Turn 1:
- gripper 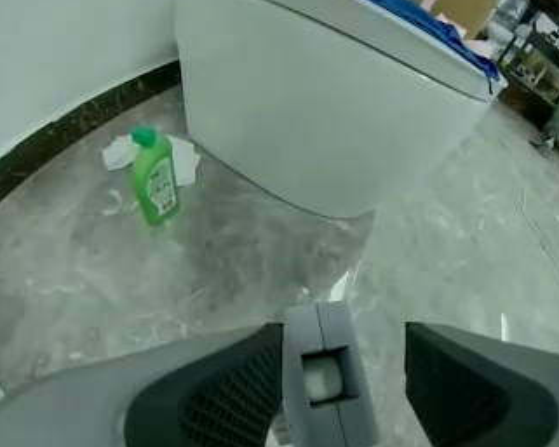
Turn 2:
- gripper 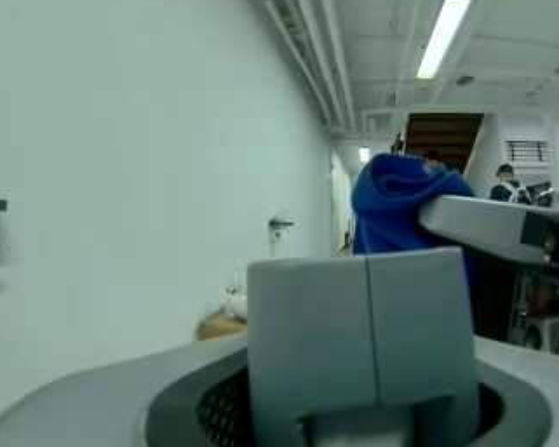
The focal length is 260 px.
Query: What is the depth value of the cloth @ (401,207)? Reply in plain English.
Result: Measured from the camera, the cloth @ (401,207) is 143 mm away.
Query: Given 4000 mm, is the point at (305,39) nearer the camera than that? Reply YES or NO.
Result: YES
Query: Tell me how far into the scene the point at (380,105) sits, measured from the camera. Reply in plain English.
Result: From the viewpoint of this photo, the point at (380,105) is 3231 mm away.
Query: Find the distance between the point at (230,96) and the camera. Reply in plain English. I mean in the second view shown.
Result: From the lens, the point at (230,96) is about 1395 mm away.
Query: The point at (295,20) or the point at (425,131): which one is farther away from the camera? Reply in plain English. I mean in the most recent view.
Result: Looking at the point at (295,20) and the point at (425,131), the one further back is the point at (425,131).
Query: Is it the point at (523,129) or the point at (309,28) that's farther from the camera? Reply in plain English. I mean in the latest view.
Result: As for the point at (523,129) and the point at (309,28), the farther away is the point at (523,129).
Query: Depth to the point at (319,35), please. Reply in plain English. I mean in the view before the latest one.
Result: The z-distance from the camera to the point at (319,35) is 336 mm.
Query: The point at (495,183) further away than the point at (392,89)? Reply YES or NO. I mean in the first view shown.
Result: YES
